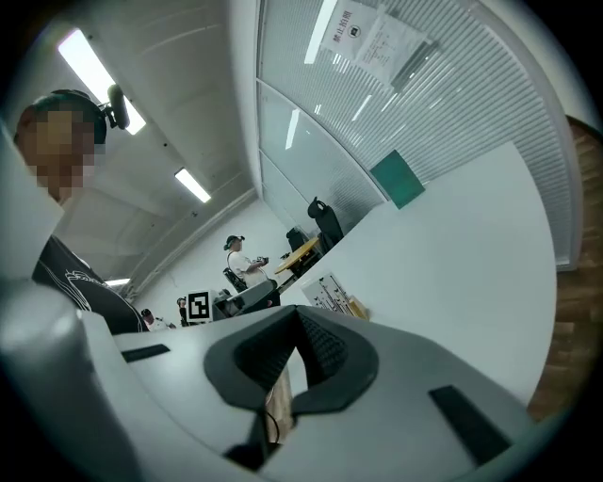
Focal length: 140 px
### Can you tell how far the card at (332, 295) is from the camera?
295 millimeters

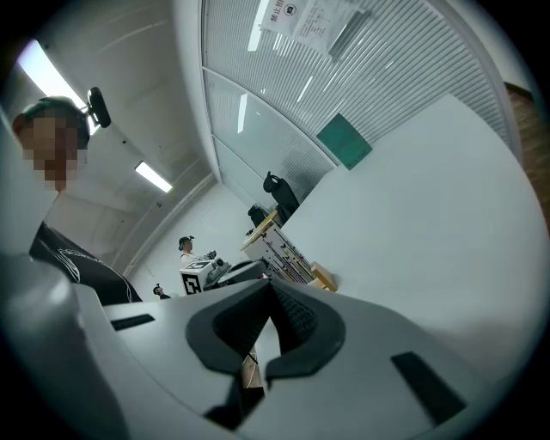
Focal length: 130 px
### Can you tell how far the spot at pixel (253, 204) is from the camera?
3616 millimeters

